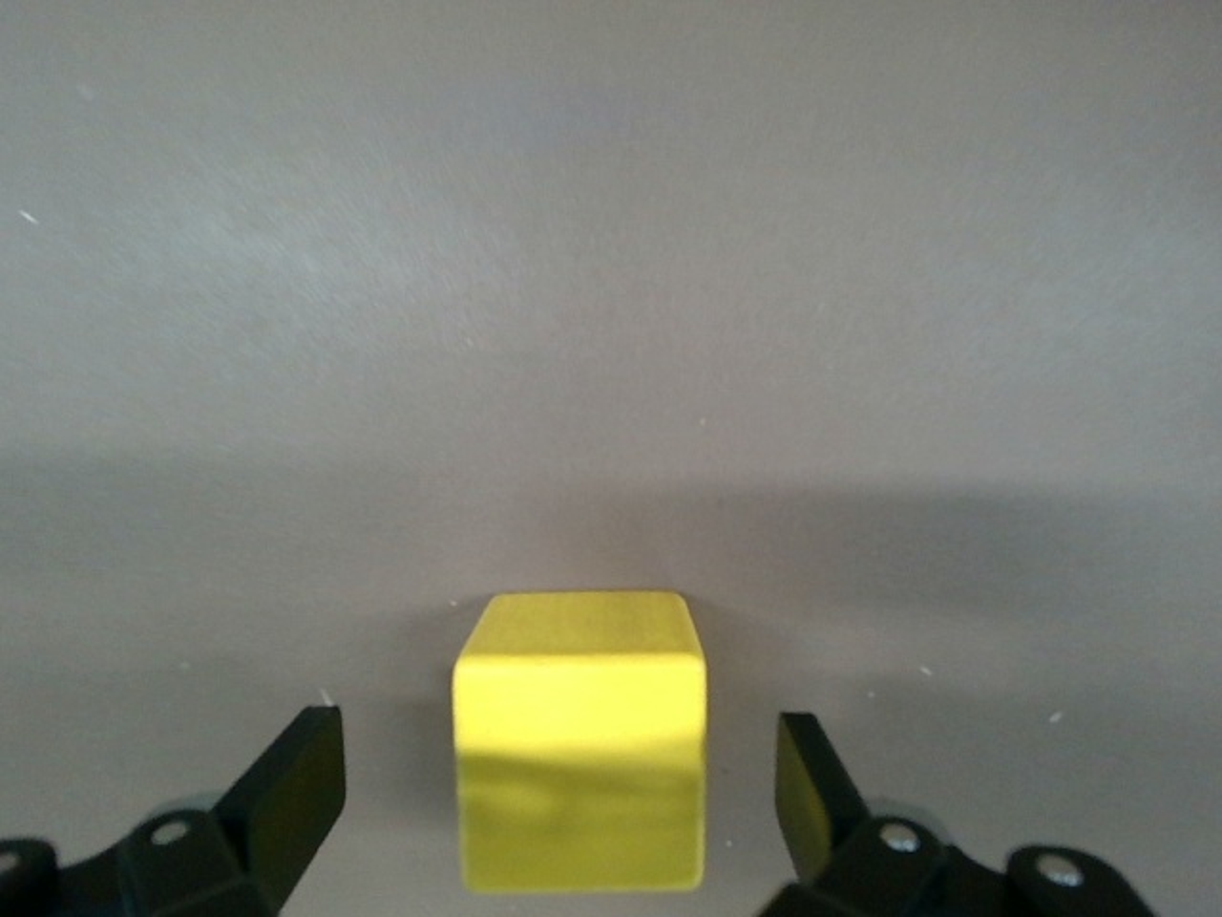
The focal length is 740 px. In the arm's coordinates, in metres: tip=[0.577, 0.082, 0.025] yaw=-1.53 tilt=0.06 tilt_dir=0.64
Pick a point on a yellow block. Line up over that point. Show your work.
Yellow block: pixel (583, 767)
Where the gripper would land: (567, 730)
Gap right in the image ≈ 0.005 m
Gap up in the image ≈ 0.001 m
Image right, in the arm's axes = (cos(yaw), sin(yaw)) = (cos(-1.53), sin(-1.53)) = (0.041, -0.999)
Image up, in the arm's axes = (-sin(yaw), cos(yaw)) = (0.999, 0.041)
Move = gap right · image right + gap up · image up = 0.005 · (0.041, -0.999) + 0.001 · (0.999, 0.041) = (0.001, -0.005) m
Target = tip + move = (0.577, 0.082) + (0.001, -0.005) = (0.578, 0.077) m
Distance to move = √(0.001² + (-0.005)²) = 0.005 m
Lined up to begin with (within 0.02 m)? 0.005 < 0.02, so yes
